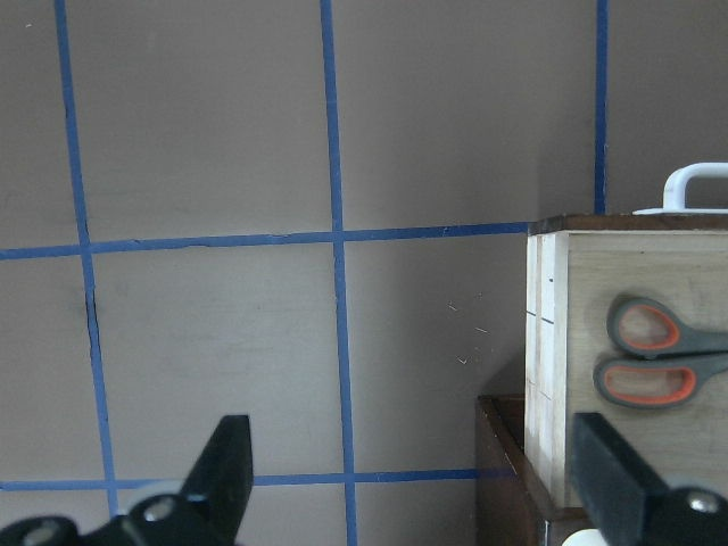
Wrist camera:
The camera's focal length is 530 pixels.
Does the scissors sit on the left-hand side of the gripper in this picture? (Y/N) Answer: N
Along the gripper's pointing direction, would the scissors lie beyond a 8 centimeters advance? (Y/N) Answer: Y
